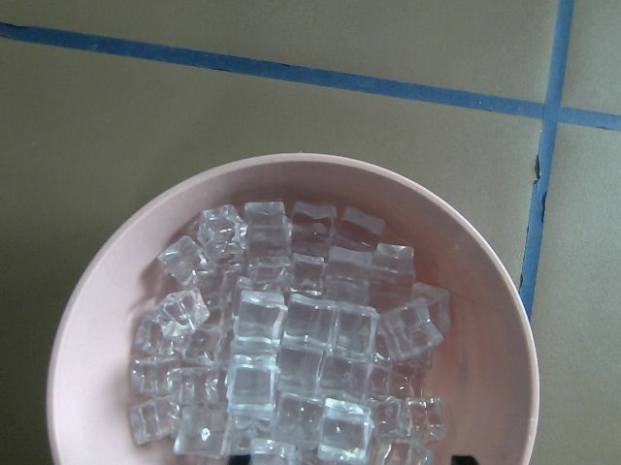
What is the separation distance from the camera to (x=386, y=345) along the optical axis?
232mm

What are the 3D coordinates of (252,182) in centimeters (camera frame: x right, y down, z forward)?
(-2.7, -2.2, 20.5)

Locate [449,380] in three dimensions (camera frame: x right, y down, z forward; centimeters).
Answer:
(7.5, 8.1, 24.3)

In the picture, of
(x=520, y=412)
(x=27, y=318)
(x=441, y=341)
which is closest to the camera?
(x=520, y=412)

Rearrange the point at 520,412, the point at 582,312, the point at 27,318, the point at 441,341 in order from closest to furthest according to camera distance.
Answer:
the point at 520,412, the point at 441,341, the point at 27,318, the point at 582,312

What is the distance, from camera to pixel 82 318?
7.36 inches

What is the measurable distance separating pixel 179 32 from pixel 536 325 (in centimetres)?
29.3

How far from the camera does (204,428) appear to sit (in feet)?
0.749

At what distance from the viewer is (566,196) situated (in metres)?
0.291

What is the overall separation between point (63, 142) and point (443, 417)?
272mm

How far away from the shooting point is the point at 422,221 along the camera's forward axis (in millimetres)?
208

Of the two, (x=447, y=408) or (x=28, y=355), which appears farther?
(x=28, y=355)

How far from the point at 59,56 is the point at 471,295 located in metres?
0.275

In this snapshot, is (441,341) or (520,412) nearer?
(520,412)

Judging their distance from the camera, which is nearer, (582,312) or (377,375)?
(377,375)

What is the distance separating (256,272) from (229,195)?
43 millimetres

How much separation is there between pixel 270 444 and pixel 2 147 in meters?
0.234

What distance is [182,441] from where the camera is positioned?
228mm

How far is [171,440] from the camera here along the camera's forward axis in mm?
231

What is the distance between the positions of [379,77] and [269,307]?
0.528 ft

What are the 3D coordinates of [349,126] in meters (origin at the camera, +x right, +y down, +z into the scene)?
(0.024, -0.066, 0.283)

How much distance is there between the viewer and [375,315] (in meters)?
0.230

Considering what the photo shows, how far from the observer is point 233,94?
278 millimetres
